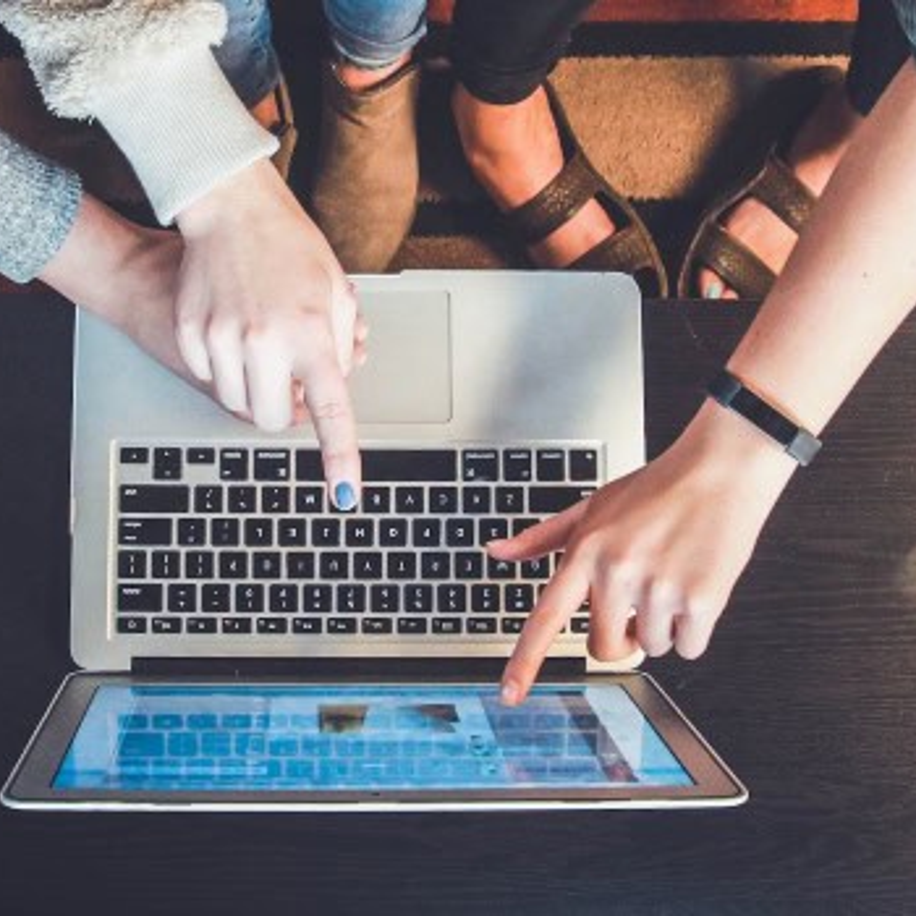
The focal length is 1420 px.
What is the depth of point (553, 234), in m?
1.137
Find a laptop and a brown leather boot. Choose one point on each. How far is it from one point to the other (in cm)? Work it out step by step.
Laptop: pixel (362, 592), depth ≈ 73.6 cm
Brown leather boot: pixel (367, 168), depth ≈ 108.8 cm
Offset in the image plane ≈ 29.1 cm
Depth offset = 108.8 - 73.6 = 35.2 cm
Straight-line distance = √(offset in the image plane² + depth offset²) = √(29.1² + 35.2²) = 45.7 cm
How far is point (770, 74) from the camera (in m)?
1.222
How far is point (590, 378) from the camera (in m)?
0.744
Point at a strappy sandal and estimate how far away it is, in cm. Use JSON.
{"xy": [762, 192], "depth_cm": 113.3}
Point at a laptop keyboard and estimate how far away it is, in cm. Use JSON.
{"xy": [338, 558], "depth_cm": 73.7}
